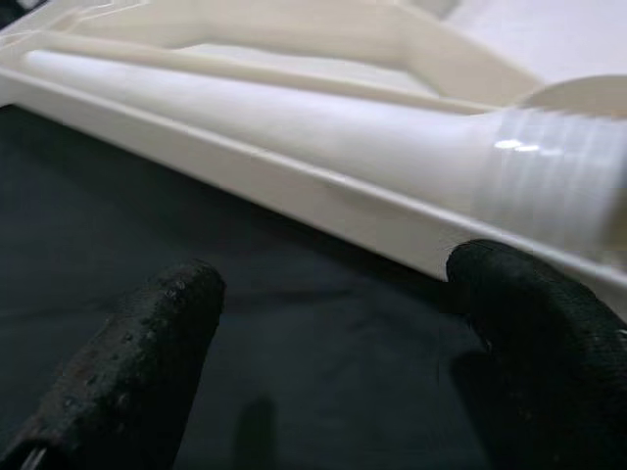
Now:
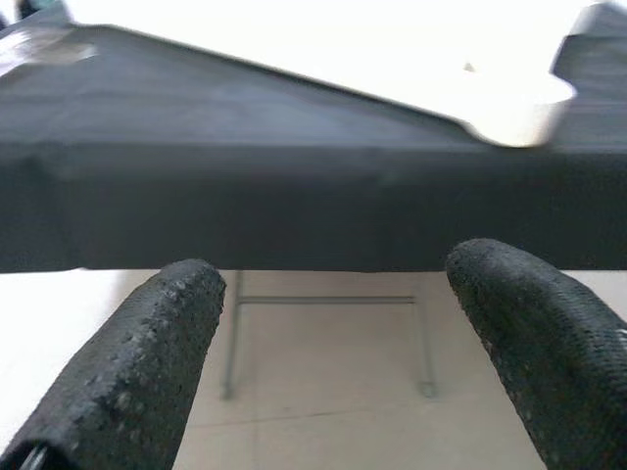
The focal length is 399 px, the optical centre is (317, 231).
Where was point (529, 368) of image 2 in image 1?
on the gripper
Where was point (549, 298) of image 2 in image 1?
on the gripper
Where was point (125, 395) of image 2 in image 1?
on the gripper
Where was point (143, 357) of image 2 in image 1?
on the gripper
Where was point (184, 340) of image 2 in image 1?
on the gripper
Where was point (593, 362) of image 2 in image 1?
on the gripper
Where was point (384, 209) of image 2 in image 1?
out of view
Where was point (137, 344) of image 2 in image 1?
on the gripper
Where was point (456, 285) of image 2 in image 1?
on the gripper
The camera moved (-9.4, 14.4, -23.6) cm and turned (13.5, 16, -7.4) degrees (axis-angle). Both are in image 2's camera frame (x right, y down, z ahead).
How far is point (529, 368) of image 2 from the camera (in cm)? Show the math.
In image 1: it moves with the camera, so can't triangulate
Depth ≈ 7.2 cm
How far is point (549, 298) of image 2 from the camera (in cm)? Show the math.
In image 1: it moves with the camera, so can't triangulate
Depth ≈ 7.1 cm
